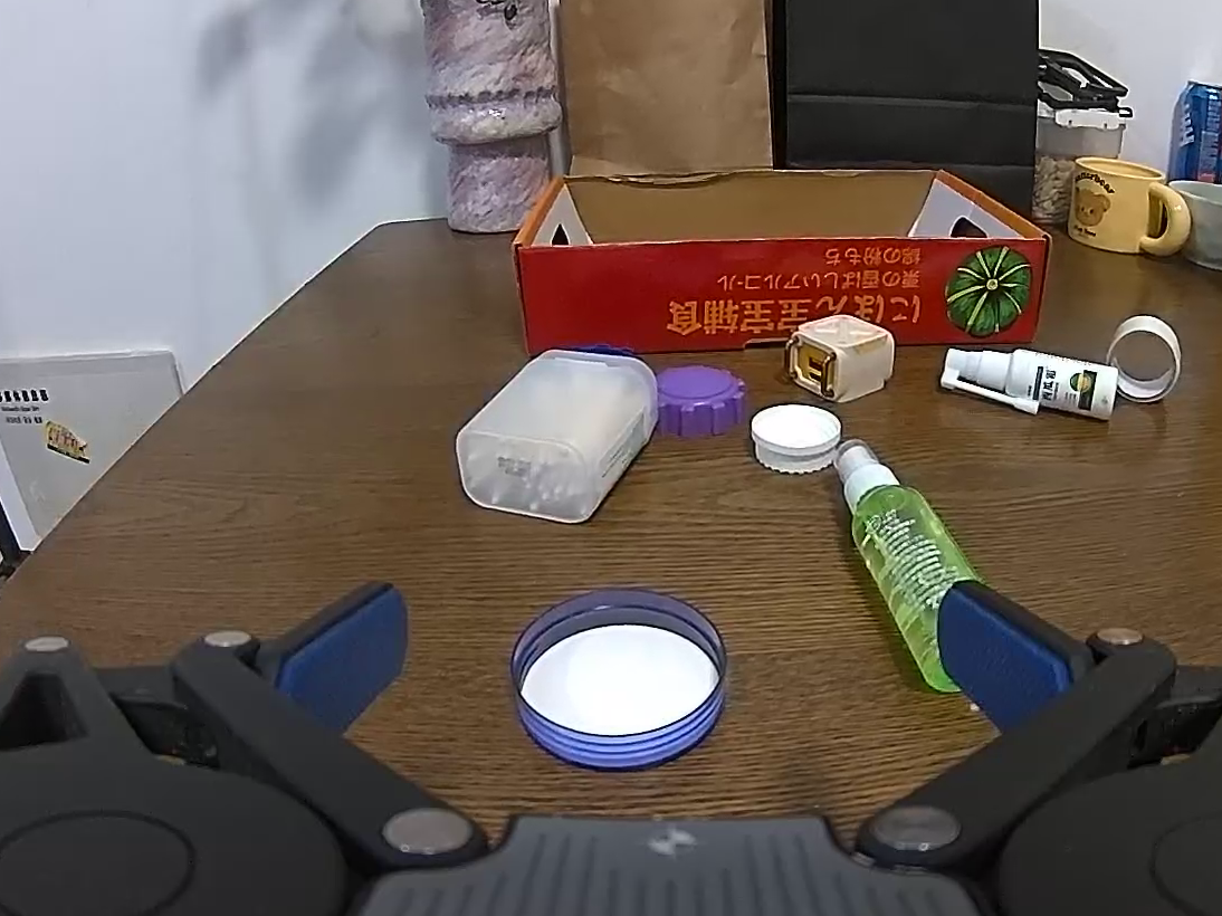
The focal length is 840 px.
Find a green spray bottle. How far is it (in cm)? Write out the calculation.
Location: (906, 546)
Edges: (875, 579), (953, 540)
Size in the image = sqrt((953 - 875)^2 + (579 - 540)^2) = 87 px
True size ≈ 3.1 cm
Depth = focal length * true size / size in the image = 840 * 3.1 / 87 = 29.9 cm
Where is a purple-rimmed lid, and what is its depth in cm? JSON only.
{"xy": [702, 400], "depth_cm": 41.6}
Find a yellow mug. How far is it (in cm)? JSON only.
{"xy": [1124, 209], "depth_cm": 70.1}
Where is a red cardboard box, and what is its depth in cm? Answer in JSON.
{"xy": [652, 264], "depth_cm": 48.4}
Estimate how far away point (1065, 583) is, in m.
0.30
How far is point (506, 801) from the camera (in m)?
0.22
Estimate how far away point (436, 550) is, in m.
0.34
